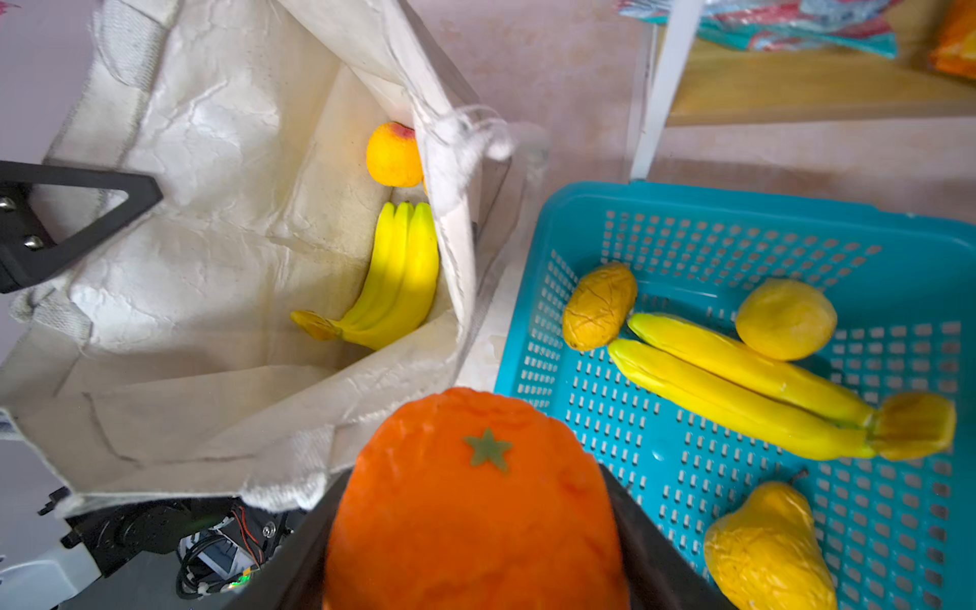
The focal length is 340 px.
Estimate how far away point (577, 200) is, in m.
0.270
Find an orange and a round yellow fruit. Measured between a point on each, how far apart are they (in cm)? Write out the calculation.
Orange: at (452, 535), depth ≈ 6.4 cm
Round yellow fruit: at (788, 316), depth ≈ 24.3 cm
Difference across the image ≈ 22.9 cm
Depth difference = 24.3 − 6.4 = 17.9 cm
Total distance = √(difference across the image² + depth difference²) = √(22.9² + 17.9²) = 29.1 cm
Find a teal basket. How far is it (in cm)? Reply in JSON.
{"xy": [703, 242], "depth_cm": 26.5}
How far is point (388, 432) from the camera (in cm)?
8.0
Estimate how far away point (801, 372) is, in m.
0.253
